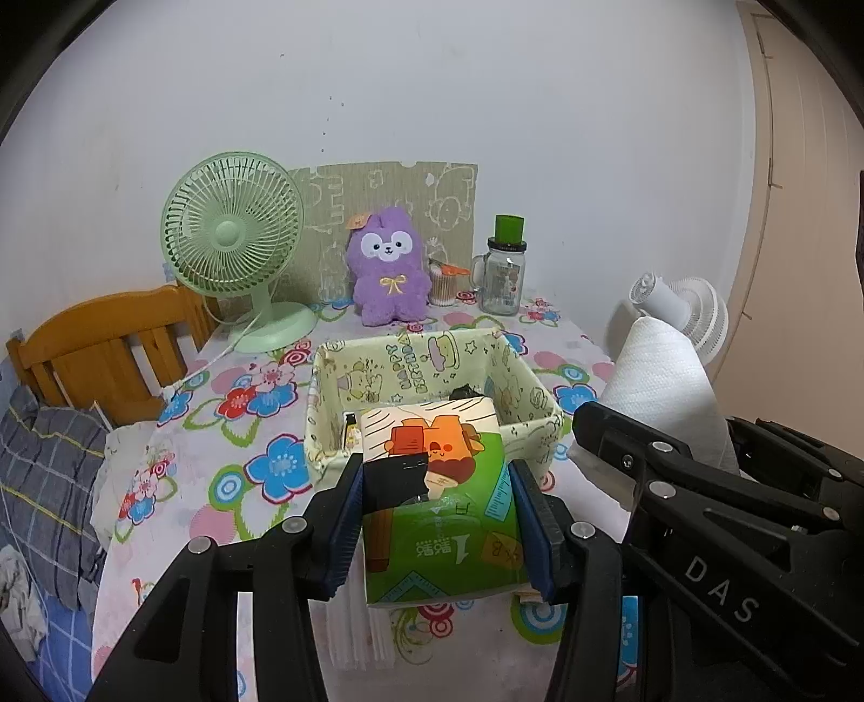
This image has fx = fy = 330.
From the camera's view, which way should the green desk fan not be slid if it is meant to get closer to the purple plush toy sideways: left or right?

Left.

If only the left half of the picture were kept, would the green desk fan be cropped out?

No.

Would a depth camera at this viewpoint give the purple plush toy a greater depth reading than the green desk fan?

Yes.

